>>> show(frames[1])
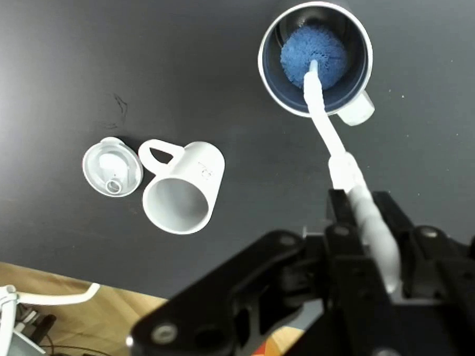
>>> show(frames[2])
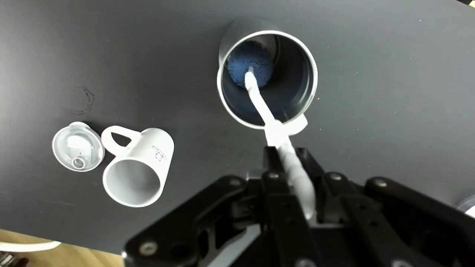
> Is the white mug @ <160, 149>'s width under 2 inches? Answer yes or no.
No.
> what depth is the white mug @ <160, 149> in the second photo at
16.9 inches.
